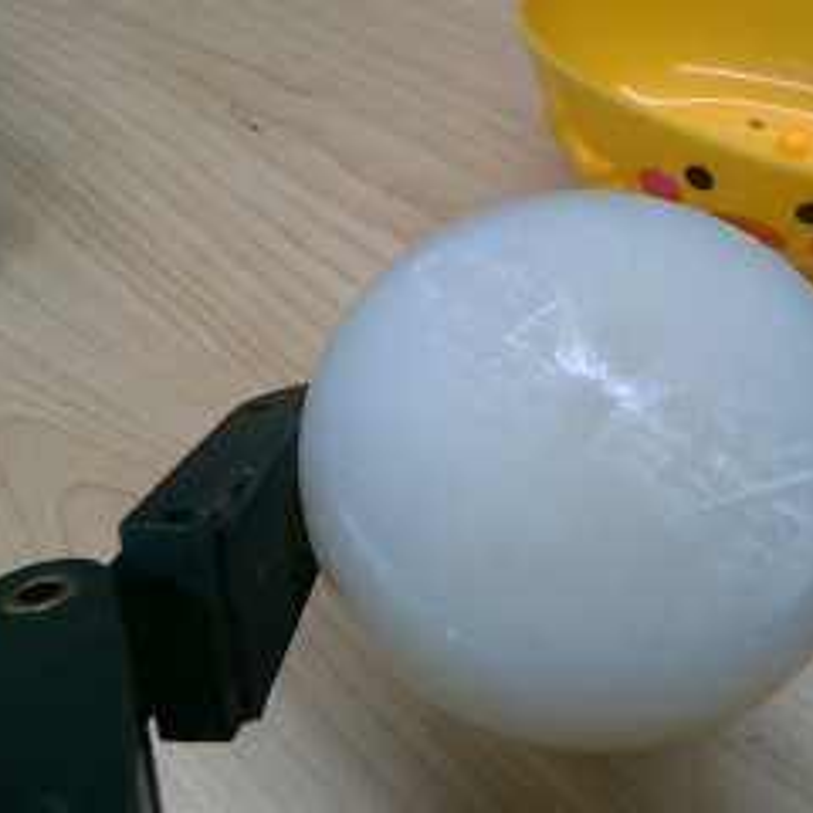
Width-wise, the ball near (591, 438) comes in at 2 inches.
